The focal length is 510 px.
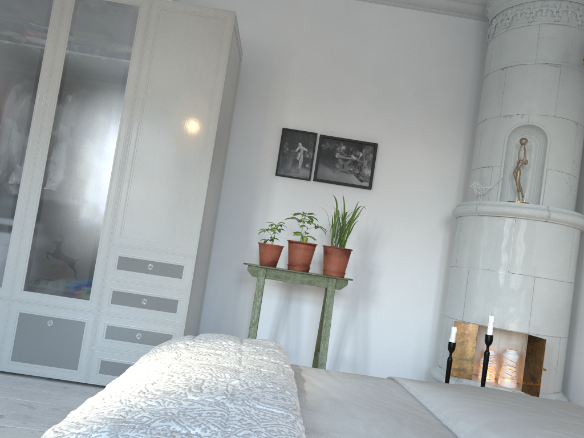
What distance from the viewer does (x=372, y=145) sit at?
357cm

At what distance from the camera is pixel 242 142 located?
357 centimetres

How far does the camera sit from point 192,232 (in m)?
2.79

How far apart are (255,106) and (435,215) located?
149 cm

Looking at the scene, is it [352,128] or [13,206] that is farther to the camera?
[13,206]

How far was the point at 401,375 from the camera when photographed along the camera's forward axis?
353 centimetres

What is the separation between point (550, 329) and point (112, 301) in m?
2.42

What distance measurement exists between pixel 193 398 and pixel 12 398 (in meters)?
2.01

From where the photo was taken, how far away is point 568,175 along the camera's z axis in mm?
2921

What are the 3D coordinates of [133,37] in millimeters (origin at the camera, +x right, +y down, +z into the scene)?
(-1936, -2327, 6164)

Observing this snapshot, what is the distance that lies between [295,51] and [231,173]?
0.99 metres

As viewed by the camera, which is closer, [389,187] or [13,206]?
[389,187]

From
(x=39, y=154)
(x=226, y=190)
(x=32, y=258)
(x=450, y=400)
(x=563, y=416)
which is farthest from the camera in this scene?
(x=32, y=258)

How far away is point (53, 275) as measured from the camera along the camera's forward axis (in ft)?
16.2

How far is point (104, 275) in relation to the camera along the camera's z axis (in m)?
2.76

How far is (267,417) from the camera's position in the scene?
0.78 meters

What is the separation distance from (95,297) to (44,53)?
1.39 metres

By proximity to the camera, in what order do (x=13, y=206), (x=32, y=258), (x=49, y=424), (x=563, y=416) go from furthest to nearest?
(x=13, y=206) → (x=32, y=258) → (x=49, y=424) → (x=563, y=416)

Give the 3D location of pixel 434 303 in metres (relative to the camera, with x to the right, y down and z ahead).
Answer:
(1.01, 0.53, 3.56)

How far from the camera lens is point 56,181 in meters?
5.15

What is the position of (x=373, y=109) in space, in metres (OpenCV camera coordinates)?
(0.58, -0.85, 3.61)

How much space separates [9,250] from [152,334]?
35.4 inches

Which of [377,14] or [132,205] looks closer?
[132,205]
